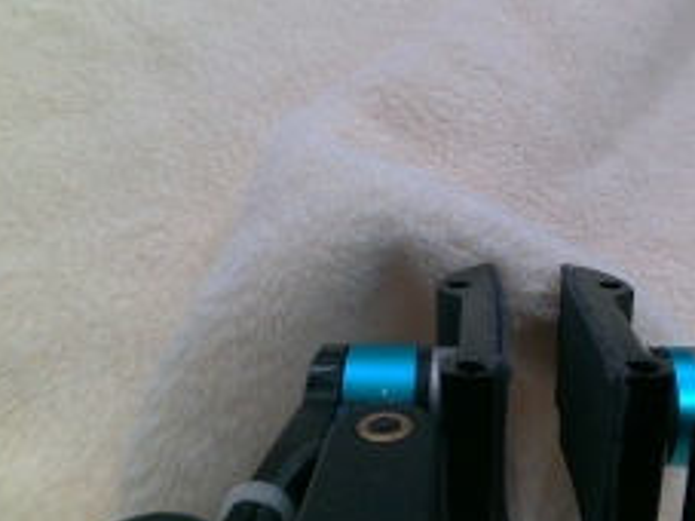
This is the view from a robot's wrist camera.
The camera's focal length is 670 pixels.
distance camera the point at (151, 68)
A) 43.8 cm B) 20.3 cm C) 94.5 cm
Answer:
B) 20.3 cm
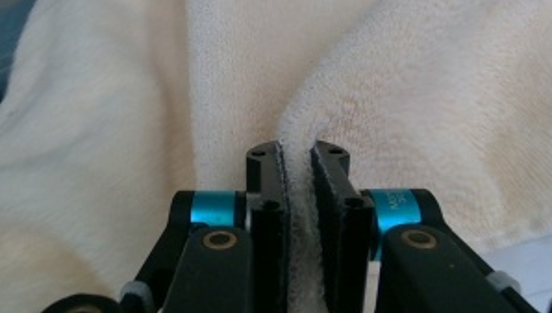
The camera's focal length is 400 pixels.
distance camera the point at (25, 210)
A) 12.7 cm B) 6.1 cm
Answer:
A) 12.7 cm
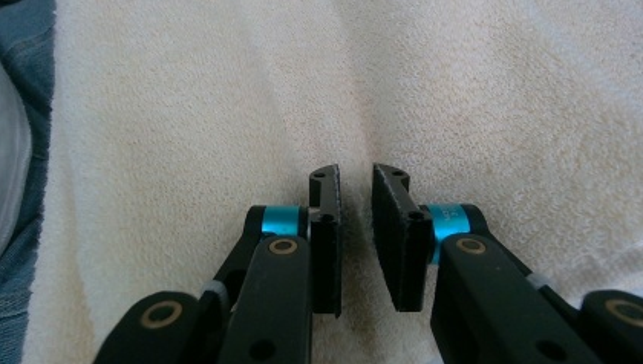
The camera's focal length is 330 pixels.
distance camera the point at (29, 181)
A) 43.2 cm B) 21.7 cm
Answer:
B) 21.7 cm
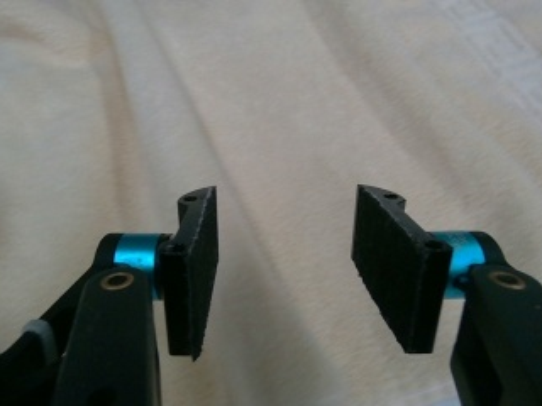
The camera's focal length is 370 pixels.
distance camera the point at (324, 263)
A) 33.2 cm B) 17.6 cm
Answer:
B) 17.6 cm
